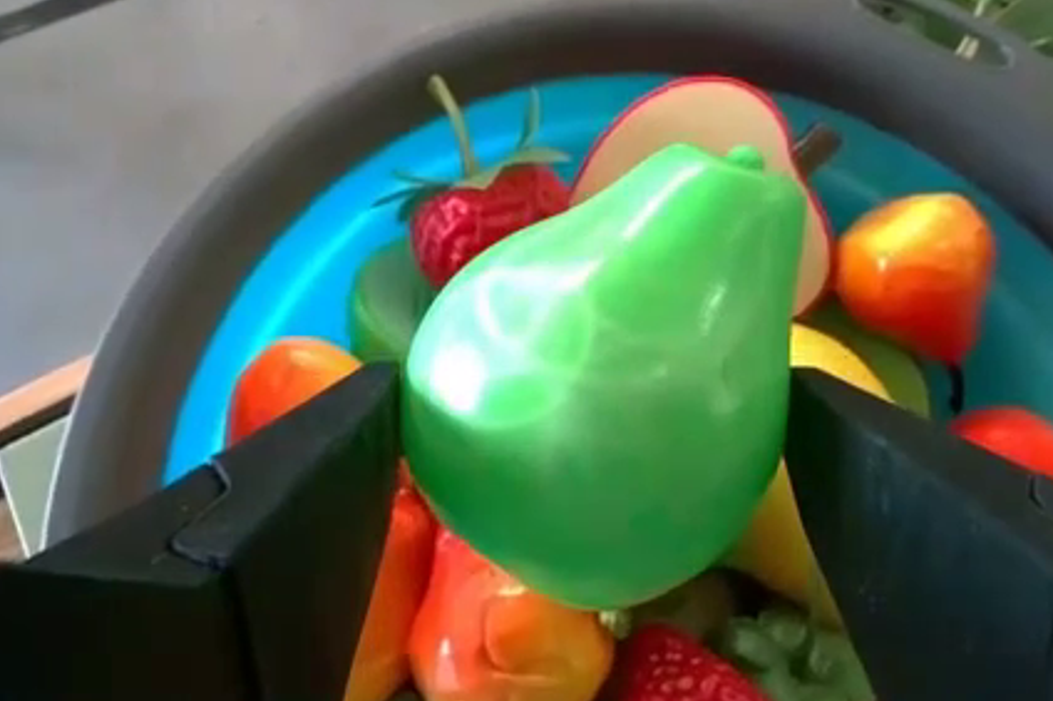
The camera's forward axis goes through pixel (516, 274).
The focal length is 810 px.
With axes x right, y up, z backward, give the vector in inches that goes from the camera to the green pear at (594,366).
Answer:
(0.3, -0.4, -3.4)
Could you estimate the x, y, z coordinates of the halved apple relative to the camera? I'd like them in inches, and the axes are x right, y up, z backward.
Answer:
(1.6, 1.3, -6.3)
